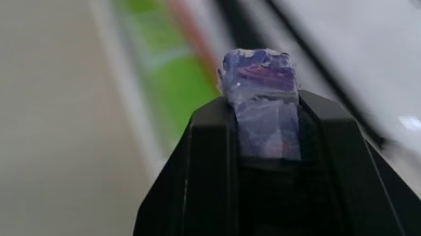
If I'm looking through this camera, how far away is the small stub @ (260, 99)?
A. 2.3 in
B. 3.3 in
B.

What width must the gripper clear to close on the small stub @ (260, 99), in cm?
1.3 cm.

